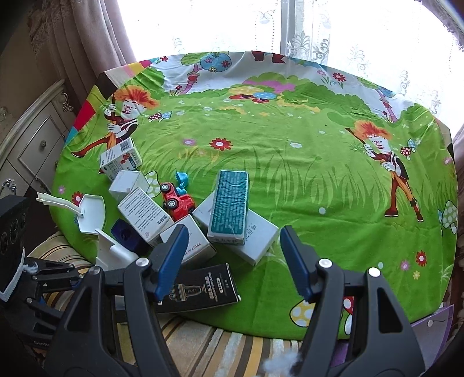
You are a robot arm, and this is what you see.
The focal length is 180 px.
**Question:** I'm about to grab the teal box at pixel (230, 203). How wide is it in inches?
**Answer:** Around 1.3 inches.

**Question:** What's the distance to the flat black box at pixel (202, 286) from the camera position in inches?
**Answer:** Around 5.4 inches.

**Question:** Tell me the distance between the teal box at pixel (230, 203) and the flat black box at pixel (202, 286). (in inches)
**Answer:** Around 3.2 inches.

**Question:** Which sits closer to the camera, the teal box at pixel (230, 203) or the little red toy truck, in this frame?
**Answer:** The teal box.

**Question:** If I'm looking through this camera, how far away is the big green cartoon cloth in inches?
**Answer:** Around 9.9 inches.

